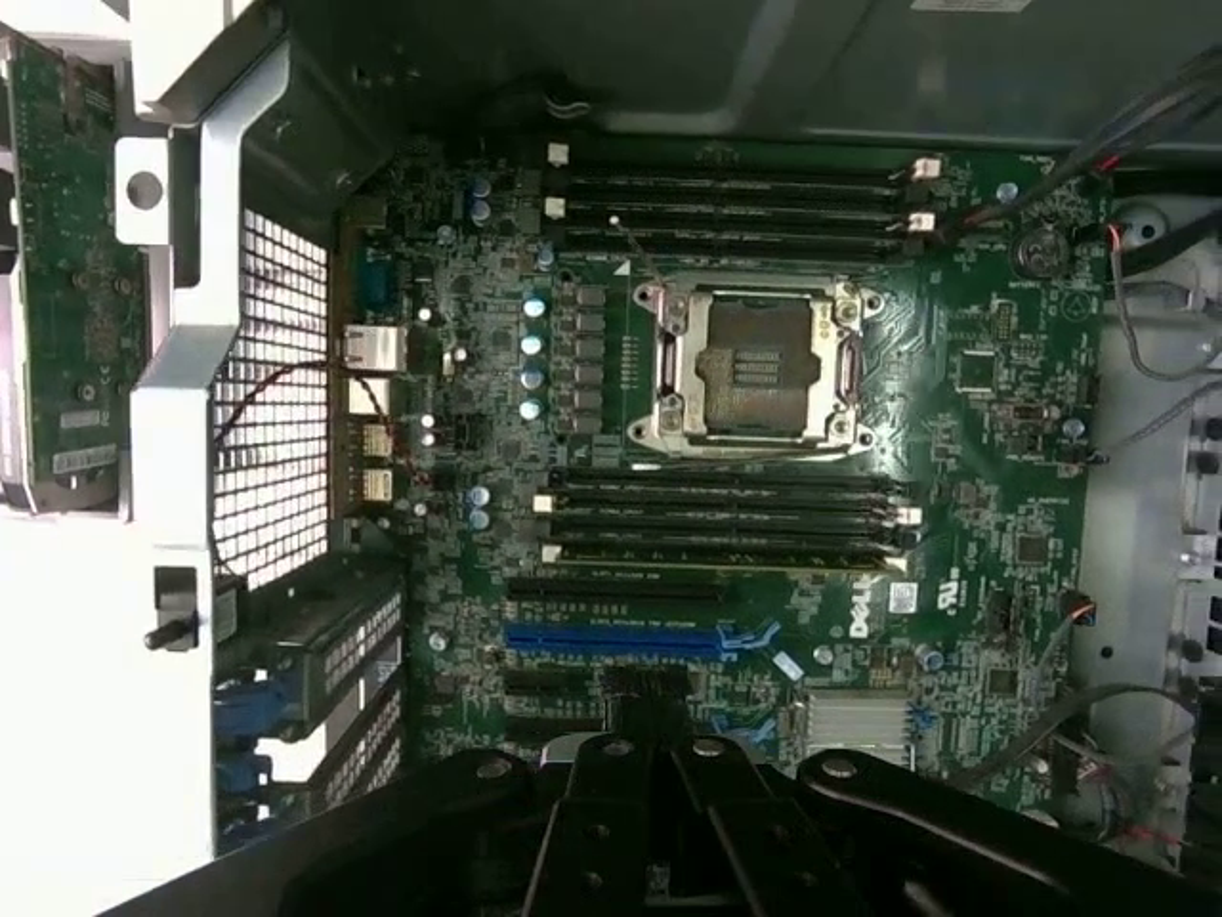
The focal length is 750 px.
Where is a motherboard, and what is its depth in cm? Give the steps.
Position in the image: (736, 440)
Edge pixels: (349, 444), (1086, 464)
Span in the image = √((1086 - 349)² + (464 - 444)²) = 737 px
Real span ≈ 30.6 cm
Depth = focal length · real span / span in the image = 750 · 30.6 / 737 = 31.1 cm
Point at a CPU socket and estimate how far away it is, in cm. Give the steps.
Position in the image: (757, 367)
Edge pixels: (655, 364), (861, 370)
Span in the image = √((861 - 655)² + (370 - 364)²) = 206 px
Real span ≈ 8.5 cm
Depth = focal length · real span / span in the image = 750 · 8.5 / 206 = 30.9 cm
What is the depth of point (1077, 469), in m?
0.317
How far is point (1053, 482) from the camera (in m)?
0.318
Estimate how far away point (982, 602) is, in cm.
32.2
